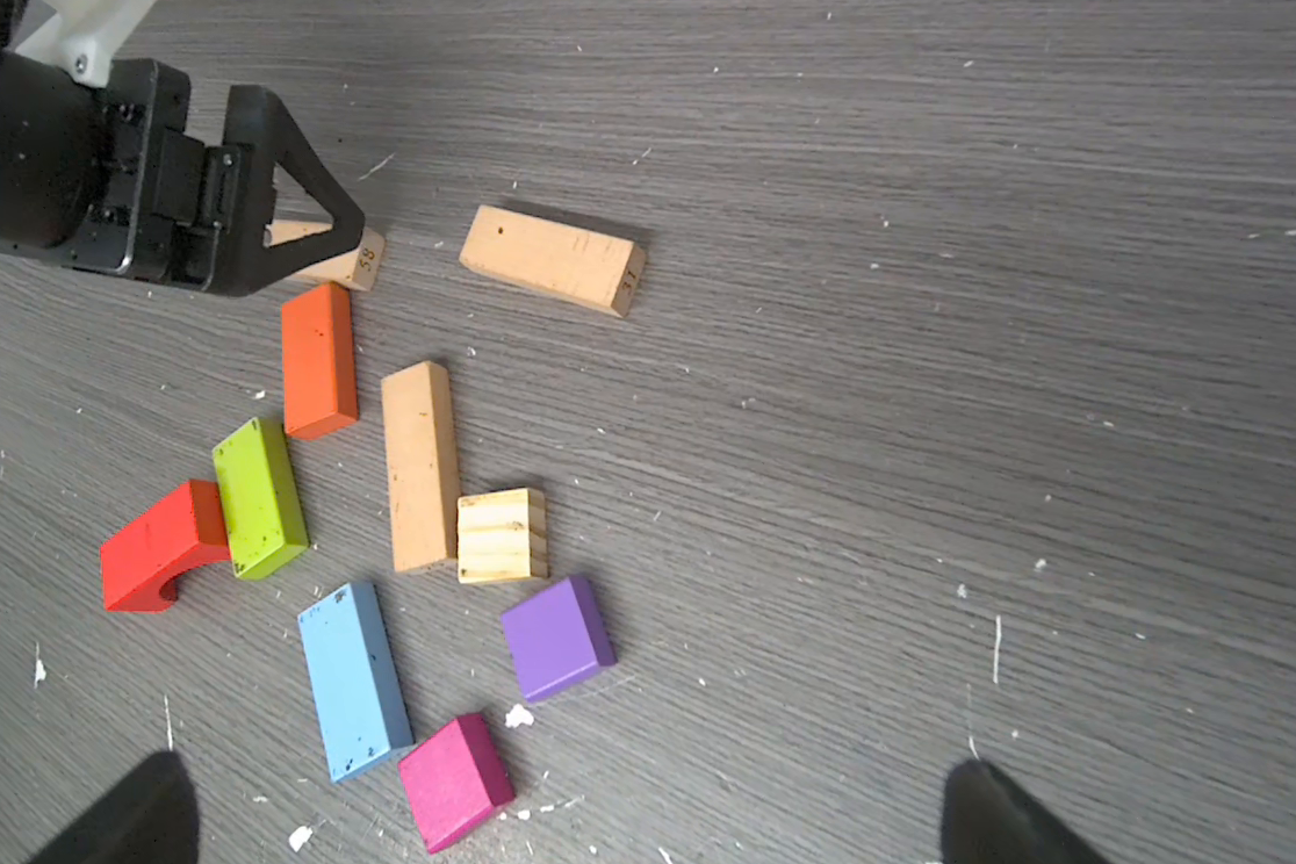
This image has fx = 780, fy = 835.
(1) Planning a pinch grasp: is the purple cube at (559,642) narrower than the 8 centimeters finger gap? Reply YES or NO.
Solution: YES
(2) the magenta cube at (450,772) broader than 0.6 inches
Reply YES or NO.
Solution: YES
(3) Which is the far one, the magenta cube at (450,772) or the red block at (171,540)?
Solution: the red block
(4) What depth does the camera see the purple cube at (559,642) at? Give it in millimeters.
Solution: 256 millimeters
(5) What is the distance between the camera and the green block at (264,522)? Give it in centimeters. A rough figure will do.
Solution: 33 centimeters
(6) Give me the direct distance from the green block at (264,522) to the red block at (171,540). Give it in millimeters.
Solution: 41 millimeters
